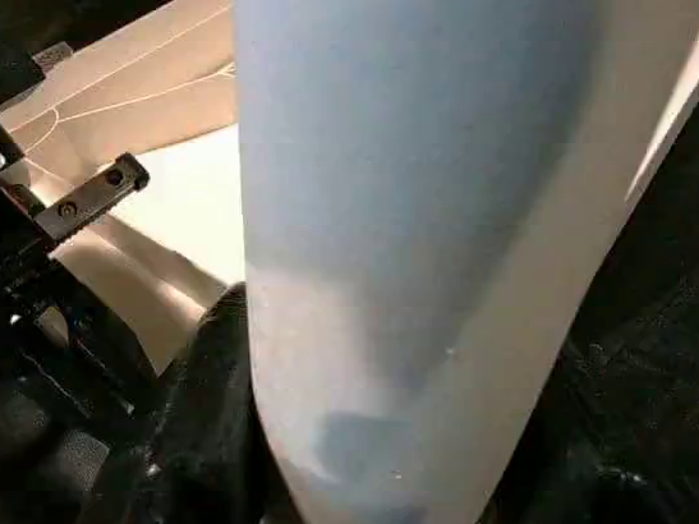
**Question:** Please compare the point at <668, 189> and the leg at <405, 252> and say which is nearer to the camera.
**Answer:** That's the leg at <405, 252>.

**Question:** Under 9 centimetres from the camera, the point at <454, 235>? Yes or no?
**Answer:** Yes

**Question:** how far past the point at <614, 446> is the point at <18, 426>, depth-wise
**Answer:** Estimated 11.5 centimetres.

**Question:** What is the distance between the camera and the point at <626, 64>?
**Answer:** 4.2 centimetres, roughly.

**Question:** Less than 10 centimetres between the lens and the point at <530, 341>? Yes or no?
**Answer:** Yes

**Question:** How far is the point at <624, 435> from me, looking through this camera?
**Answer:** Somewhere near 6.6 centimetres.

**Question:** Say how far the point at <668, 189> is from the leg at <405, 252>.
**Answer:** They're about 23.6 centimetres apart.

